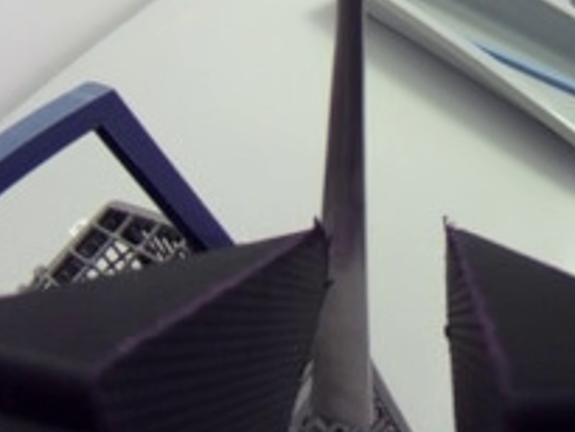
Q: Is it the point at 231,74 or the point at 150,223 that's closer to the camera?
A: The point at 150,223 is closer to the camera.
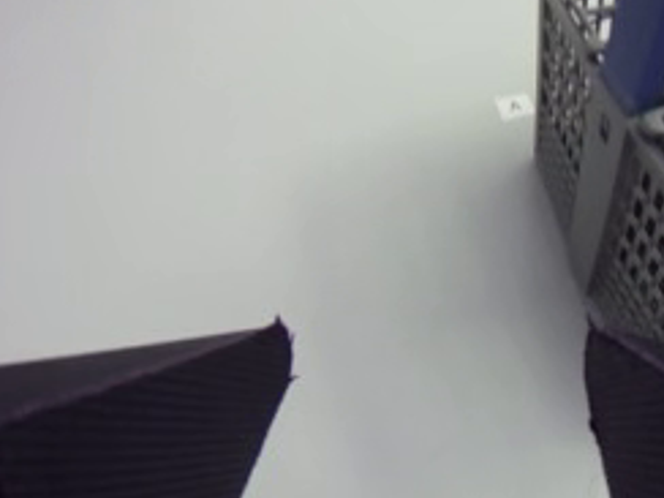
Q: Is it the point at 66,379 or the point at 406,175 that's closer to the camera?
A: The point at 66,379 is closer to the camera.
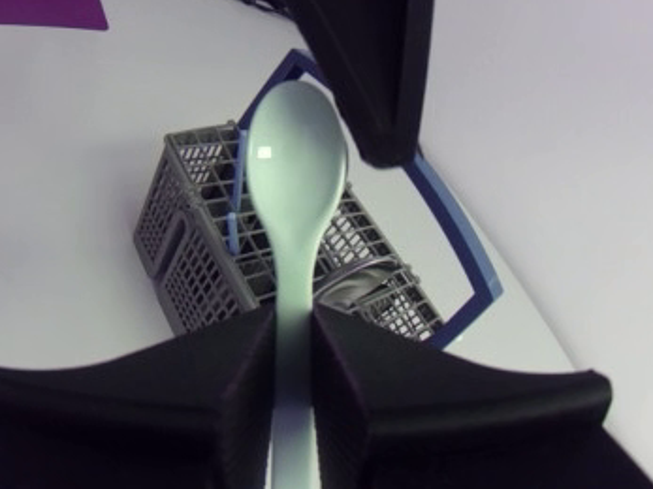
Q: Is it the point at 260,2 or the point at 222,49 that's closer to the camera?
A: The point at 222,49 is closer to the camera.
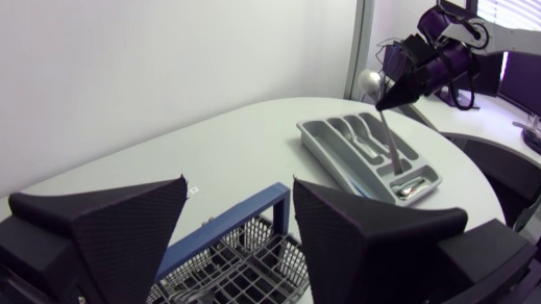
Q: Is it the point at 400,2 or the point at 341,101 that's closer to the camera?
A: The point at 341,101 is closer to the camera.
